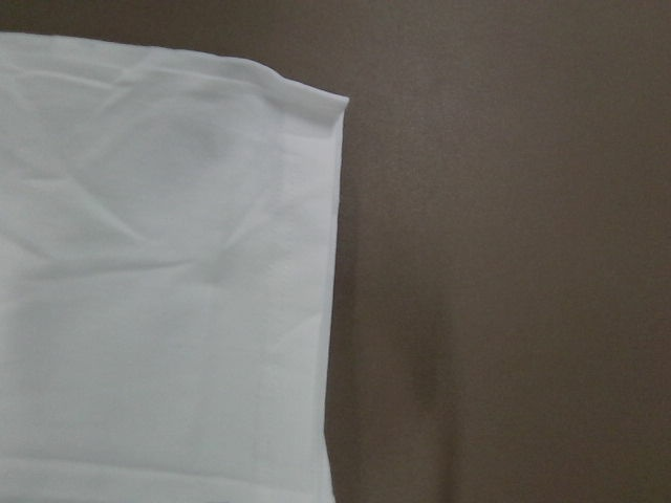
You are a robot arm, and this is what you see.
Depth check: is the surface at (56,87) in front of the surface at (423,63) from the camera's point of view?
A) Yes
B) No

A)

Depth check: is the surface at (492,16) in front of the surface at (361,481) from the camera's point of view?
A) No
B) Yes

A)

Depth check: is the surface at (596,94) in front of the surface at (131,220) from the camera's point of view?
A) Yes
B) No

B)

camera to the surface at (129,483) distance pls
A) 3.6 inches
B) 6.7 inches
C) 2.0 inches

B)

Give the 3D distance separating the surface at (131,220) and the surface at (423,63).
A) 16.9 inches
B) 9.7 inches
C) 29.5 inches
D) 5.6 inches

D)

